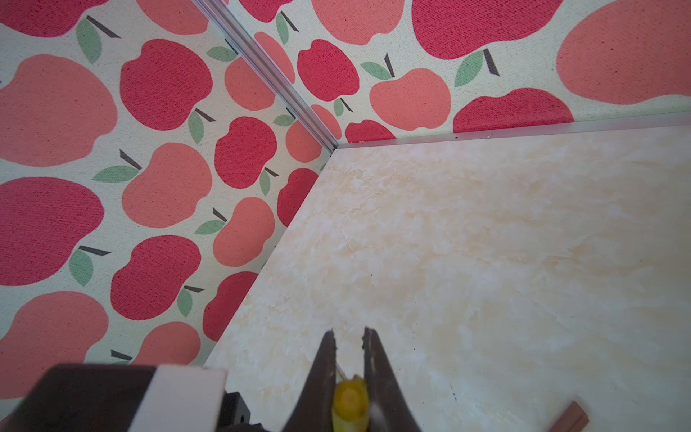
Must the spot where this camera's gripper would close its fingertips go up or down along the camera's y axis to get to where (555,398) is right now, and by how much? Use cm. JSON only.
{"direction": "down", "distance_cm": 11.6}

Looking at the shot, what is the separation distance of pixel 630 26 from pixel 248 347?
743 millimetres

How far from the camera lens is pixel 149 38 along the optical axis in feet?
1.635

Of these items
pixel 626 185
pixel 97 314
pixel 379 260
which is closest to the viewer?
pixel 626 185

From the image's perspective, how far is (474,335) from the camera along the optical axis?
0.933ft

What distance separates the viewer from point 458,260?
34.2cm

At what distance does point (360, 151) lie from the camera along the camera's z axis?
65.4 centimetres

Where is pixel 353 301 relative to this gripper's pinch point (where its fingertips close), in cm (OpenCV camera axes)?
(0.9, 10.4, 31.9)

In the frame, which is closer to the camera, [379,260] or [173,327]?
[379,260]

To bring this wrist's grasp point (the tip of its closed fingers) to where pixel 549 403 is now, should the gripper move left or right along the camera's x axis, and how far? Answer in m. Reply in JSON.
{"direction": "right", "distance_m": 0.185}

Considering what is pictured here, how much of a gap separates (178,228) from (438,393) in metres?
0.598

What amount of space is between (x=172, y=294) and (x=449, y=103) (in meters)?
0.727

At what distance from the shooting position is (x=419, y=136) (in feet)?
1.864

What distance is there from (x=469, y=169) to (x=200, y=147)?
591mm

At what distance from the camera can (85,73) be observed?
44.5 centimetres

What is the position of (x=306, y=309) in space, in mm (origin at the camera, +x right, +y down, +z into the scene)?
(-83, 190, 470)

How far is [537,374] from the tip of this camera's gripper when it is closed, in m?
0.257

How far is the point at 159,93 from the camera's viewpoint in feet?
1.699

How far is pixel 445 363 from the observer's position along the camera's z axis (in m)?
0.287

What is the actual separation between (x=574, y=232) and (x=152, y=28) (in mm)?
796

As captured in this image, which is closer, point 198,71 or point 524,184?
point 524,184

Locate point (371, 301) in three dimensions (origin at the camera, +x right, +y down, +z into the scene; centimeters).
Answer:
(3.8, 14.5, 39.2)

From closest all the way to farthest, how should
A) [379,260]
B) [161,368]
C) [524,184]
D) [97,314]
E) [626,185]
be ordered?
[161,368], [626,185], [524,184], [379,260], [97,314]

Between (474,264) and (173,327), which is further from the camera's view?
(173,327)

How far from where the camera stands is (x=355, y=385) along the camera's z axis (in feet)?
0.255

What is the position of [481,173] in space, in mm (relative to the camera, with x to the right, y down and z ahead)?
(215, -48, 392)

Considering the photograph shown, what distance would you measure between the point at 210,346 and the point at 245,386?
25.2 centimetres
